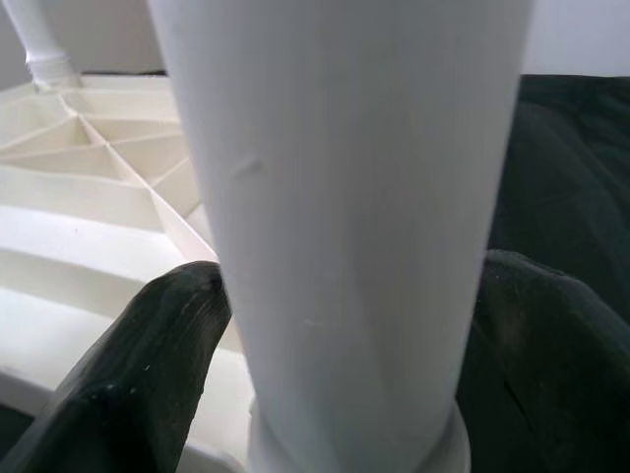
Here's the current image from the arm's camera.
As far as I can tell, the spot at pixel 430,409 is 0.065m from the camera.
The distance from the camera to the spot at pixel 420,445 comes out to 0.067m.
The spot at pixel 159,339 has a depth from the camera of 0.061m.
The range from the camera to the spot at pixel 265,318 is 0.059m.
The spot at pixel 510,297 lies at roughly 0.070m from the camera.
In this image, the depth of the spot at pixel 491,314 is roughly 0.075m.
